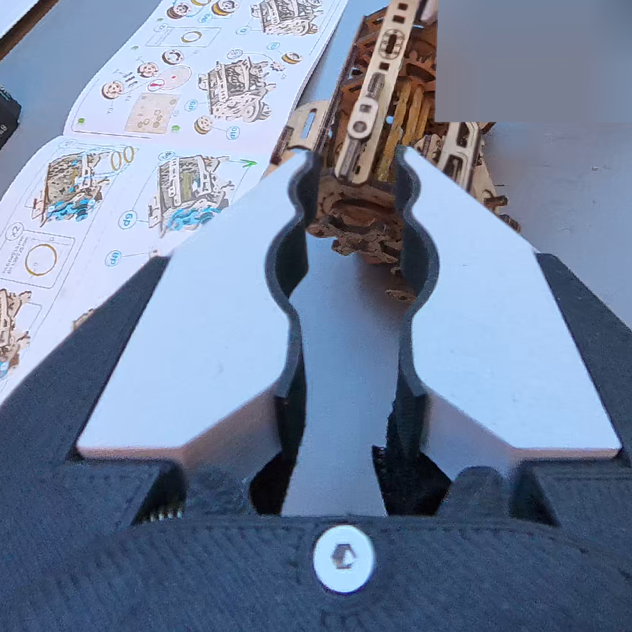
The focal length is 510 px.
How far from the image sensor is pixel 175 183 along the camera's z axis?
253 millimetres

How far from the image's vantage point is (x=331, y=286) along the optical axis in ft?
0.709

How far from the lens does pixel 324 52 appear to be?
0.276 metres

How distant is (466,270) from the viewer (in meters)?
0.090

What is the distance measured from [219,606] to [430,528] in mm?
21

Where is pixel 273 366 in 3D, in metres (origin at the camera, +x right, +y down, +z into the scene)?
(-0.006, 0.006, 0.078)

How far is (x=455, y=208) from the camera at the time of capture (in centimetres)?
10.3

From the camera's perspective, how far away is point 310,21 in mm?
288

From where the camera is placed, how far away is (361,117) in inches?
5.46

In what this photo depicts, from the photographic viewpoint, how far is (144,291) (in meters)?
0.091

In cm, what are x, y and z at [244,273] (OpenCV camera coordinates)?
(-1.2, -0.8, 9.3)

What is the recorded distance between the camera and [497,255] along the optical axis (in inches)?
3.62

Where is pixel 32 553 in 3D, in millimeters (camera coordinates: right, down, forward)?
(-29, 24, 64)
